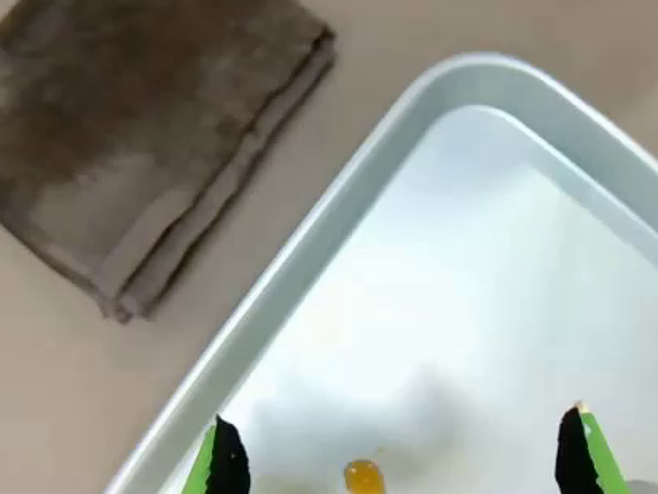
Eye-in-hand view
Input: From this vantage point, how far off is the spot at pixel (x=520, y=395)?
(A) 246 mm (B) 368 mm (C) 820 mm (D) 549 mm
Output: A
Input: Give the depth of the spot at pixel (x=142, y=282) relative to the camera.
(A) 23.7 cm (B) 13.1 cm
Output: A
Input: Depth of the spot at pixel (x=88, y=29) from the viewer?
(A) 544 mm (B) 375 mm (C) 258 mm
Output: C
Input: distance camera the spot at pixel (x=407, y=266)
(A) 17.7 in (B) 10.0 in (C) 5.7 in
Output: B
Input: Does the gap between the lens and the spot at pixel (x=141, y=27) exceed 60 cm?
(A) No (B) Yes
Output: A
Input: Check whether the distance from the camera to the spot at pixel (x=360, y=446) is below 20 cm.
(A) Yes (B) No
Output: B
